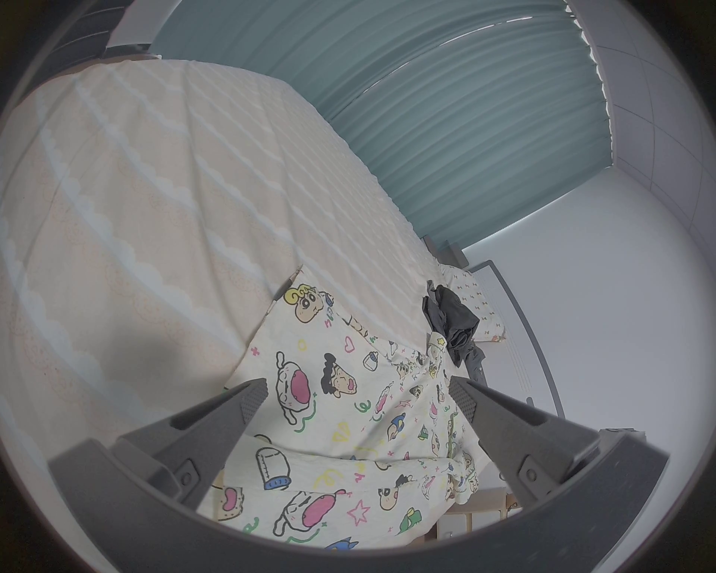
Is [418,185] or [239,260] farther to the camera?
[418,185]

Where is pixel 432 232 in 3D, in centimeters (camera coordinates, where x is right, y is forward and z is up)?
(72.2, 173.5, 51.3)

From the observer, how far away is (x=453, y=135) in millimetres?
1063

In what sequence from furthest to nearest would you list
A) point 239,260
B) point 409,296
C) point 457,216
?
point 457,216
point 409,296
point 239,260

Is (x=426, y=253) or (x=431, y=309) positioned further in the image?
(x=426, y=253)

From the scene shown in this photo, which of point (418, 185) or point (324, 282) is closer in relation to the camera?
point (324, 282)

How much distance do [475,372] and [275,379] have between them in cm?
94.5

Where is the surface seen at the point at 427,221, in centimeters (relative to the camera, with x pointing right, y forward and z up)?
(63.3, 163.7, 58.7)

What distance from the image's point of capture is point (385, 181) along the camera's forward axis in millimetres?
1364

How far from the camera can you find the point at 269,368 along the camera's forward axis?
5.45 inches

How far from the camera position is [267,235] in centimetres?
21.3

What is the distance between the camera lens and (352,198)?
0.540m

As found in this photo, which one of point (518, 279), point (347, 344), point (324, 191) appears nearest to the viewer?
point (347, 344)

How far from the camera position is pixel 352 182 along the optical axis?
0.631 m

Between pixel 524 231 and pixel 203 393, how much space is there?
7.377ft

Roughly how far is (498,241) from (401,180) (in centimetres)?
113.5

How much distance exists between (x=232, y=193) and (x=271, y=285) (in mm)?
125

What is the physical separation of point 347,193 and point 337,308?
1.346ft

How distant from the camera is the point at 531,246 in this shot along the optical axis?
1340 mm

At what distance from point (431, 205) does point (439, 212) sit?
113 millimetres

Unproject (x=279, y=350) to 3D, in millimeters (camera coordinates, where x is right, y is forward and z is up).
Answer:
(-67, 154, -55)

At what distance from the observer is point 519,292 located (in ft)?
4.103

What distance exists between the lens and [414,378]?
12.85 inches
